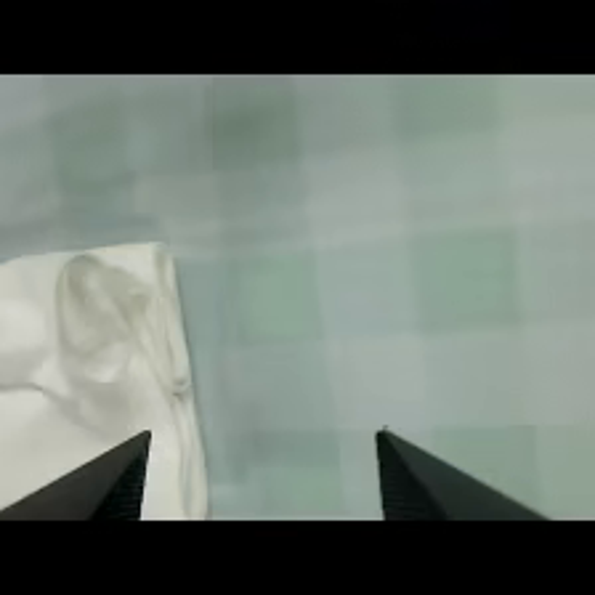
Depth estimate for the spot at x=320, y=322, please.
1. 76.3 centimetres
2. 45.4 centimetres
3. 27.0 centimetres
4. 16.1 centimetres
3
What's the depth to the spot at x=375, y=304?
1. 26.2 centimetres
2. 40.8 centimetres
1
Measure the spot at x=224, y=370 to the spot at x=391, y=341, straight line.
1. 71.0 centimetres
2. 16.4 centimetres
3. 34.1 centimetres
4. 7.9 centimetres
4
For this image, determine the depth of the spot at x=224, y=370.
1. 58.4 centimetres
2. 28.6 centimetres
3. 14.0 centimetres
4. 6.9 centimetres
2
How far is the spot at x=551, y=362 from me, looking through this camera?
1. 53.3 centimetres
2. 5.2 centimetres
3. 24.5 centimetres
4. 11.2 centimetres
3
how far away is the spot at x=391, y=341 from the camera in this shot
1. 26.2 centimetres
2. 37.1 centimetres
1
